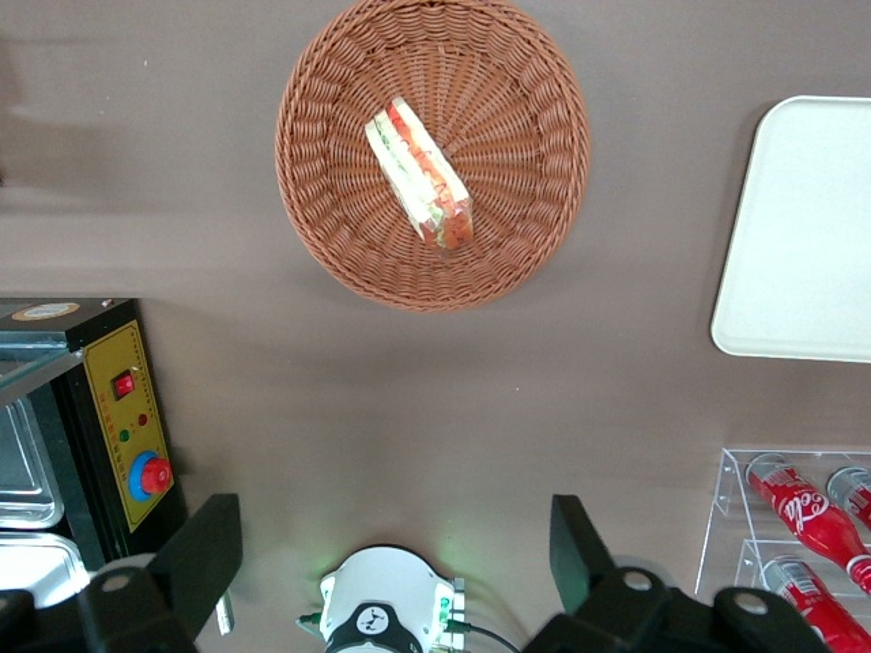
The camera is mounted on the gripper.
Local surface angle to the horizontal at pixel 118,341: 87 degrees
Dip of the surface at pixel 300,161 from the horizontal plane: 65 degrees
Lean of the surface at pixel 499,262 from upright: 33 degrees
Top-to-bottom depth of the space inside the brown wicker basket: 5 cm
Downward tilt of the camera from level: 70 degrees
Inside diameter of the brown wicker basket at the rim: 27 cm
